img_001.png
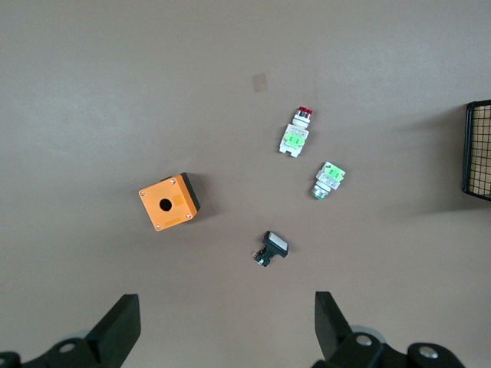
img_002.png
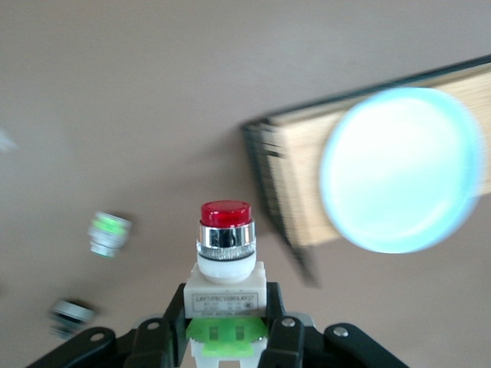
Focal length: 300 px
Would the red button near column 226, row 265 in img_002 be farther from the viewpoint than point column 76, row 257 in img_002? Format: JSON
{"value": false}
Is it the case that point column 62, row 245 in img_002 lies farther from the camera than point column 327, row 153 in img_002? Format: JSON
{"value": true}
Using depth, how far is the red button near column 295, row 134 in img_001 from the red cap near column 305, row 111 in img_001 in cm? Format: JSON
{"value_cm": 4.2}
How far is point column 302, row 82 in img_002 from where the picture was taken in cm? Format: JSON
{"value_cm": 46.7}
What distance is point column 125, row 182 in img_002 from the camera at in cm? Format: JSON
{"value_cm": 46.4}
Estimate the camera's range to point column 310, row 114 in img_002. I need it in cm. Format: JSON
{"value_cm": 31.4}
